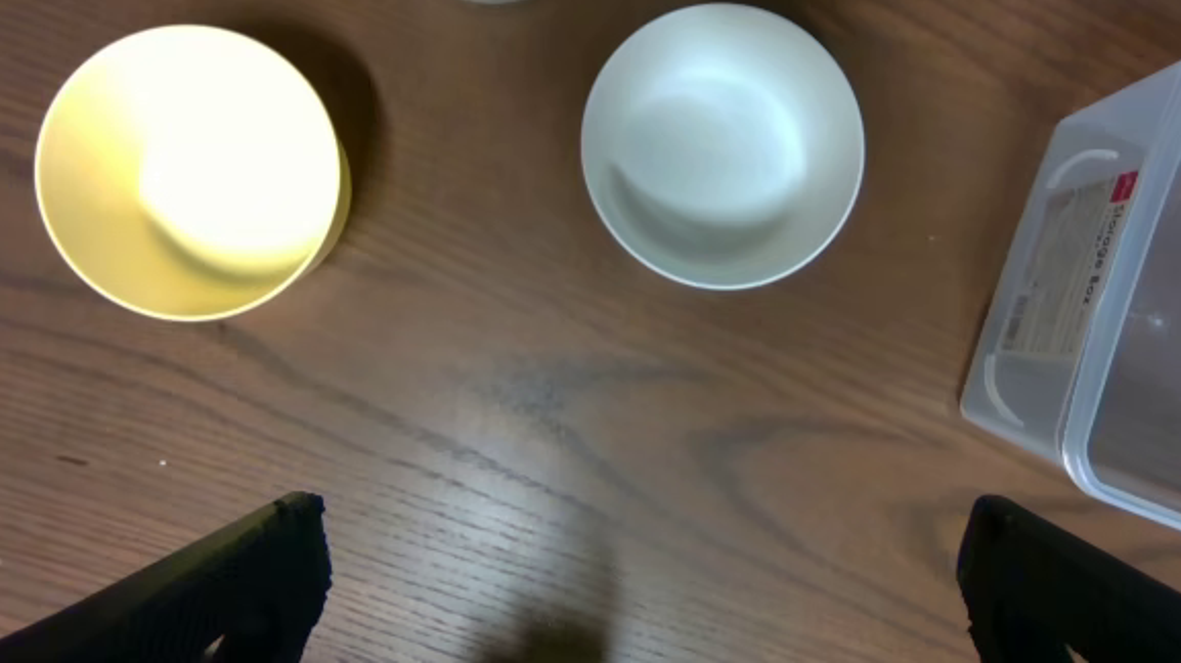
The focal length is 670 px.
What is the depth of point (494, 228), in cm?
31.7
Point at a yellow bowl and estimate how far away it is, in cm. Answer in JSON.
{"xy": [191, 170], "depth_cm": 30.6}
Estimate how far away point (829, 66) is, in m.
0.28
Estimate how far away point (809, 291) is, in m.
0.33
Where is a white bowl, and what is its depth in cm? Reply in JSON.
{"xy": [723, 119], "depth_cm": 32.1}
